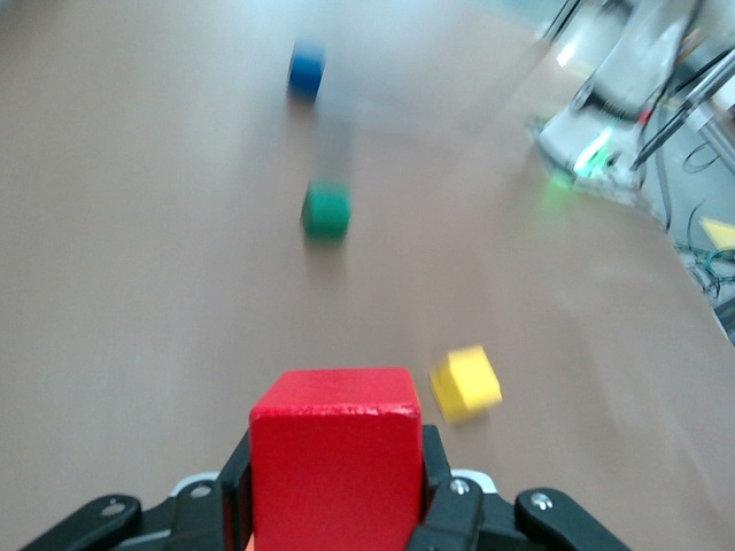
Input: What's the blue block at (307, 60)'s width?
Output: 4.9 centimeters
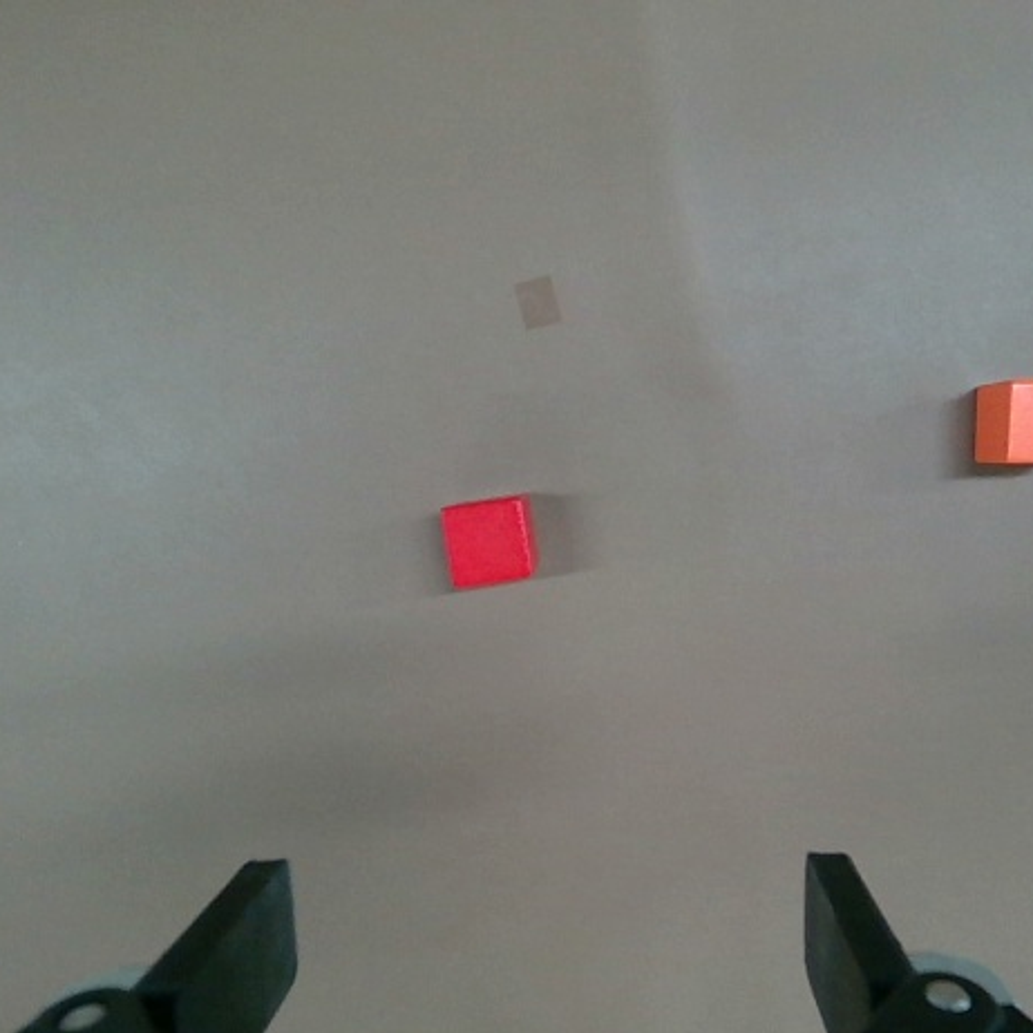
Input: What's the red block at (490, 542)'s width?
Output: 5.4 centimeters
